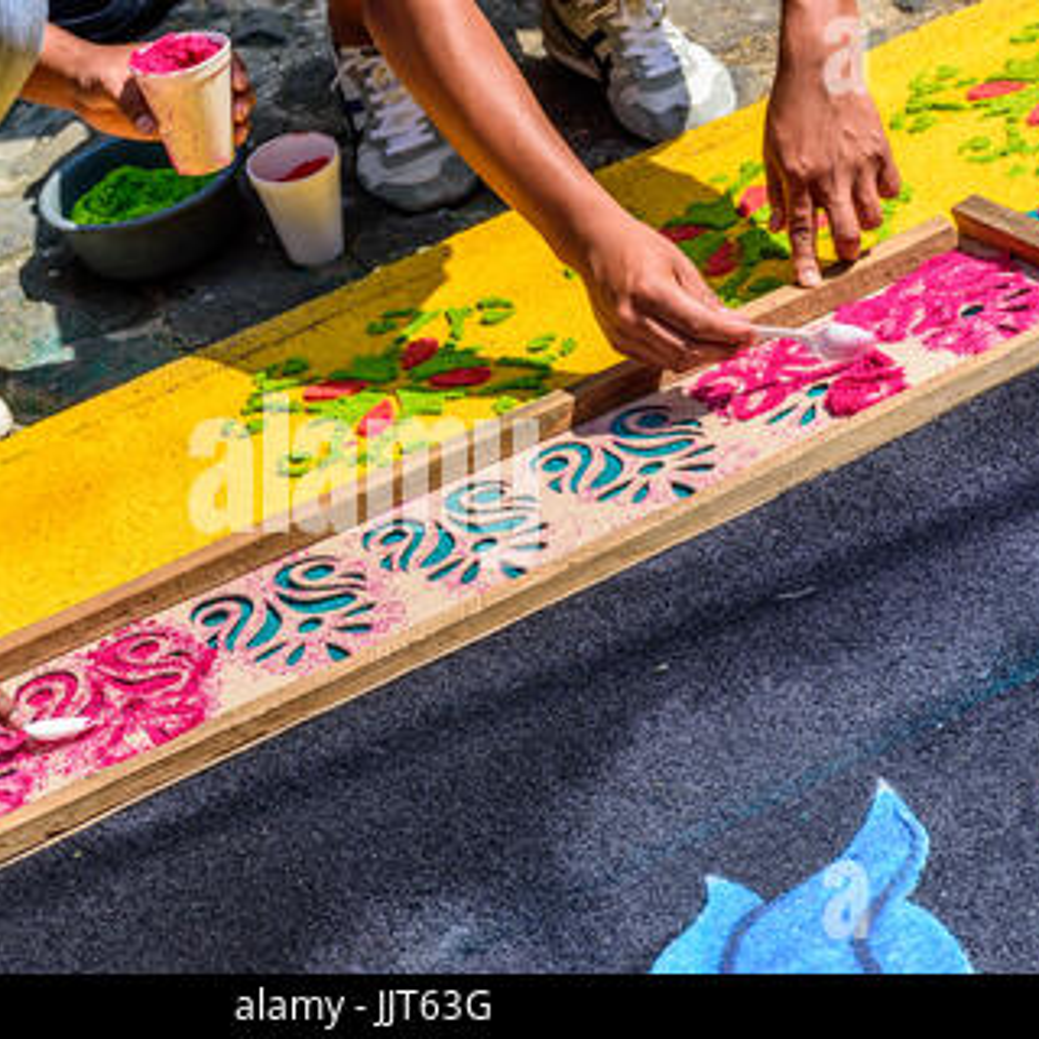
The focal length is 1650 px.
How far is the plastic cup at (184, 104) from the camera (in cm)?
216.2
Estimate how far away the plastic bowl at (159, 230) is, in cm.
257.0
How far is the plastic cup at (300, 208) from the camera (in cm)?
249.4
